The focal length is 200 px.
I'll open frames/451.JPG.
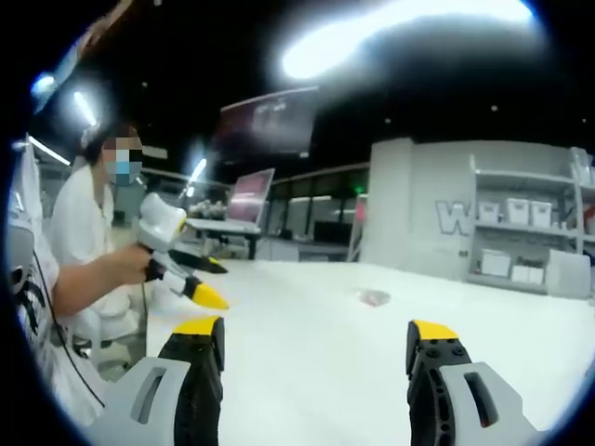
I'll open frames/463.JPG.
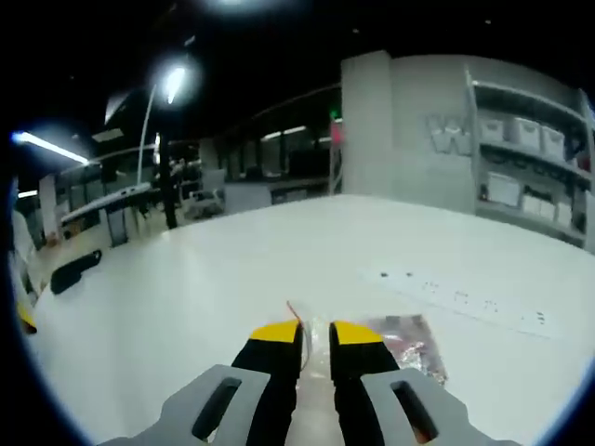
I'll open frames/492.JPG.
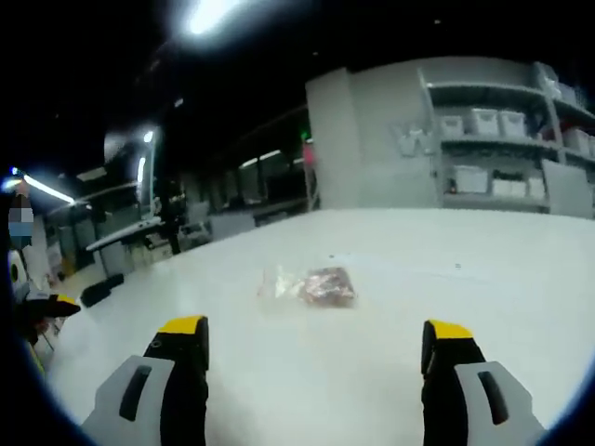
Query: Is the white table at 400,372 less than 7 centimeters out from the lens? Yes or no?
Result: no
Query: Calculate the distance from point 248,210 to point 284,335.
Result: around 211.8 centimeters
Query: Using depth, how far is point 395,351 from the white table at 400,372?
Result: around 2.4 centimeters
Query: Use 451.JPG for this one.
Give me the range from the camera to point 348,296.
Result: around 48.7 centimeters
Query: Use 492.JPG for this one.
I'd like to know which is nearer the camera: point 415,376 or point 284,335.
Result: point 415,376
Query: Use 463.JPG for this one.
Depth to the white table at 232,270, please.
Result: around 26.2 centimeters
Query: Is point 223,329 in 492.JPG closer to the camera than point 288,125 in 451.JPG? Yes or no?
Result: yes
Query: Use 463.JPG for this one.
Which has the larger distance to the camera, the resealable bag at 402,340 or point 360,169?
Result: point 360,169
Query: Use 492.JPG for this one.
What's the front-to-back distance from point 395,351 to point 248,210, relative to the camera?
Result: around 203.5 centimeters
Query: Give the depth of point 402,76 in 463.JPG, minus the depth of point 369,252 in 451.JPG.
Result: -114.3 centimeters
